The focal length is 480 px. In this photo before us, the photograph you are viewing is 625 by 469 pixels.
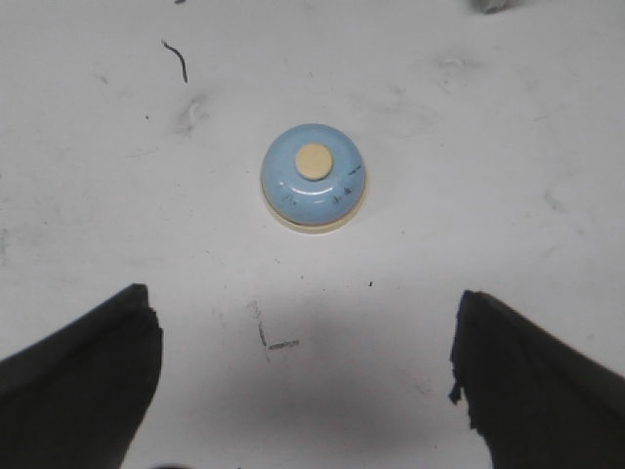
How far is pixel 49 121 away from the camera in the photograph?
0.299 m

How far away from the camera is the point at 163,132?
0.982 ft

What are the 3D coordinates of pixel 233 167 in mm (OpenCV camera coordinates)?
(-49, -28, 295)

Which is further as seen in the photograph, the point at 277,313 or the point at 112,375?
the point at 277,313

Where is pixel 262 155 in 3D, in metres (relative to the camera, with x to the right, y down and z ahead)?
(-0.032, -0.035, 0.297)

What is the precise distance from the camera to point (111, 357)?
0.088 m

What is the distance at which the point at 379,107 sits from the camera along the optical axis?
306 millimetres

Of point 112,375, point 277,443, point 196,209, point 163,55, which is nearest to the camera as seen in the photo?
point 112,375

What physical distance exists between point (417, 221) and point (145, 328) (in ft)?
0.698

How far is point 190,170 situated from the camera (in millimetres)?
294

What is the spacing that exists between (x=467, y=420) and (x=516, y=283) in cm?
8.1

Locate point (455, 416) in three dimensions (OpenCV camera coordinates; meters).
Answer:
(0.077, 0.110, 0.261)

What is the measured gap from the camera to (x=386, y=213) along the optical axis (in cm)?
28.9

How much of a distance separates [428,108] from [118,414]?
263 mm

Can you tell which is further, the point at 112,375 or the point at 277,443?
the point at 277,443

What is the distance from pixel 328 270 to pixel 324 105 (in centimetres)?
10.6

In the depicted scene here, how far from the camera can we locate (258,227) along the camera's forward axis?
0.938 feet

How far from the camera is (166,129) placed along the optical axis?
30.0cm

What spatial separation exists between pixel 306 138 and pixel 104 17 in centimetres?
17.2

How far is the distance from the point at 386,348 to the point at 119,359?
0.658 feet

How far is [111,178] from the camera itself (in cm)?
29.1

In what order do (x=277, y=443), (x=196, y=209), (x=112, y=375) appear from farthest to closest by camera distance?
(x=196, y=209) → (x=277, y=443) → (x=112, y=375)

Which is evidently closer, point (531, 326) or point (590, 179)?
point (531, 326)
